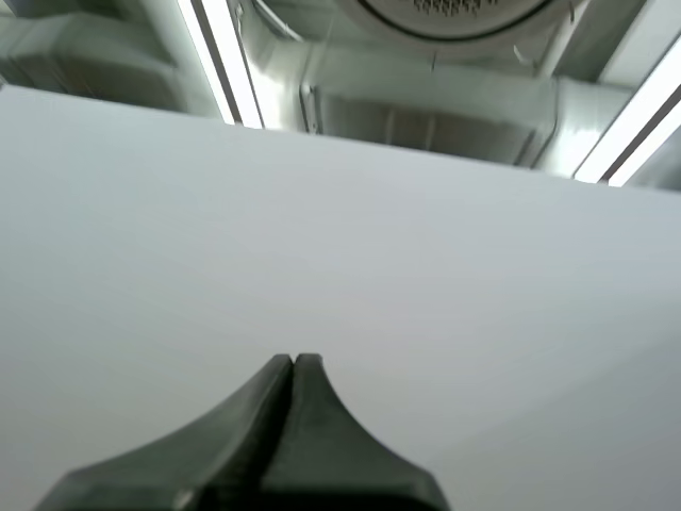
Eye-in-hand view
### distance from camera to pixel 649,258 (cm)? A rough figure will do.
Maybe 55 cm.

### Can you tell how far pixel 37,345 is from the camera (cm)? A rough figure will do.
The camera is 49 cm from pixel 37,345.

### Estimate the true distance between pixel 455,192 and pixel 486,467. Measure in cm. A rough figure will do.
approx 36 cm

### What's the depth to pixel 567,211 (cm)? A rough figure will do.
I'd estimate 58 cm.

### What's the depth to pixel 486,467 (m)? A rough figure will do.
About 0.45 m.

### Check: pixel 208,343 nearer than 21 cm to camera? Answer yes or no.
no

